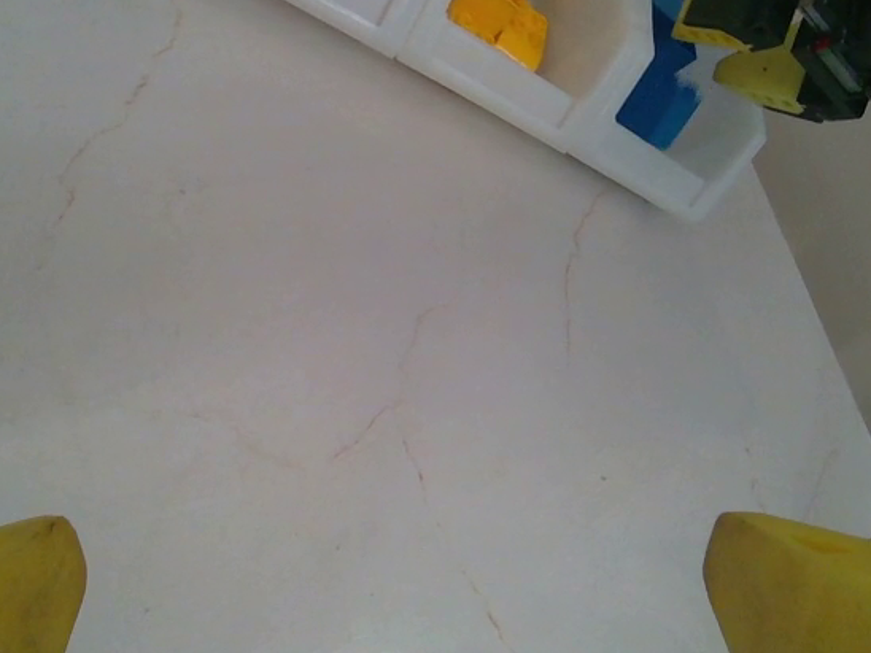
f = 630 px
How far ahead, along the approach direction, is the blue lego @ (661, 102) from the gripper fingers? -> around 36.2 cm
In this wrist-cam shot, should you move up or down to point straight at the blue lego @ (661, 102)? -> up
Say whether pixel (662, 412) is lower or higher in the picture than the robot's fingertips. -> higher
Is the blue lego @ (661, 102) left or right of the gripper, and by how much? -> right 18.0 cm
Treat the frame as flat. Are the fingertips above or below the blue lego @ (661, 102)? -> below
